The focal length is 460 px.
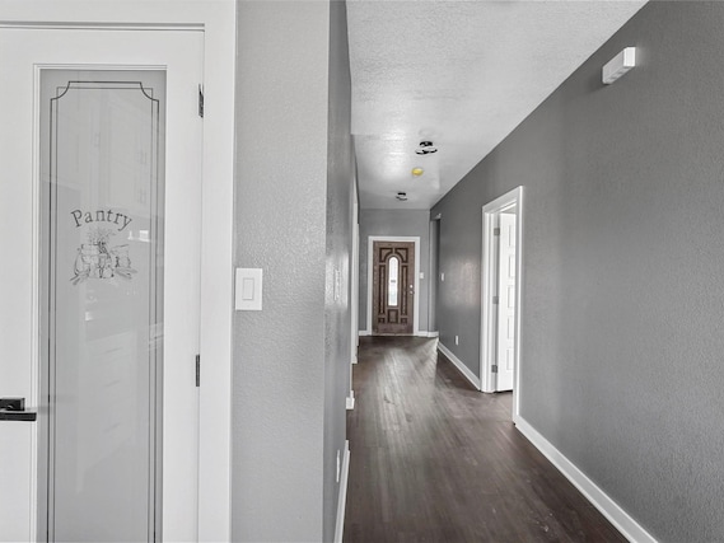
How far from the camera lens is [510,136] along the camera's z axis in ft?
13.6

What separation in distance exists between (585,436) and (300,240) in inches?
88.5

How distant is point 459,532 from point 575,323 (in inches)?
54.4

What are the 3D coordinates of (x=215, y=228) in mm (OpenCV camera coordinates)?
(-417, -123, 1319)

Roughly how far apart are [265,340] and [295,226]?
0.35 metres

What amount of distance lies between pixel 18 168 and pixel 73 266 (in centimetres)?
33

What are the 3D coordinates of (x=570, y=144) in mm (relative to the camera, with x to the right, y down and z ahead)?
(1324, -807, 2926)

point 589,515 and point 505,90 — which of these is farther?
point 505,90

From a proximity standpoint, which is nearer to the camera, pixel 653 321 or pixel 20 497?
pixel 20 497

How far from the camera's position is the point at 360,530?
89.6 inches

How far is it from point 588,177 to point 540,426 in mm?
1812

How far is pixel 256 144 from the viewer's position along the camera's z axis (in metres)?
1.35

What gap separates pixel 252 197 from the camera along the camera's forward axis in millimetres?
1357

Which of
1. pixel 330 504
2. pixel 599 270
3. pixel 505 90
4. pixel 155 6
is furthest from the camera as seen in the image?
pixel 505 90

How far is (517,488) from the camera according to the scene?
2.74m

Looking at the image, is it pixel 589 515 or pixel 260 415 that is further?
pixel 589 515

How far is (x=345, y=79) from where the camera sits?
234 cm

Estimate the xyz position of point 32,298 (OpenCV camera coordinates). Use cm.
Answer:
(-99, 8, 139)

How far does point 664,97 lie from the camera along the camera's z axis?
2.02m

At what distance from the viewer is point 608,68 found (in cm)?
238

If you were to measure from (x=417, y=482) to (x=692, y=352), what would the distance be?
167 centimetres

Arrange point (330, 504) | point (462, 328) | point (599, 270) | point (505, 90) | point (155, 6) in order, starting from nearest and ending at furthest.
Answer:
1. point (155, 6)
2. point (330, 504)
3. point (599, 270)
4. point (505, 90)
5. point (462, 328)

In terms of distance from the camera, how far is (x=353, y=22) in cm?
230
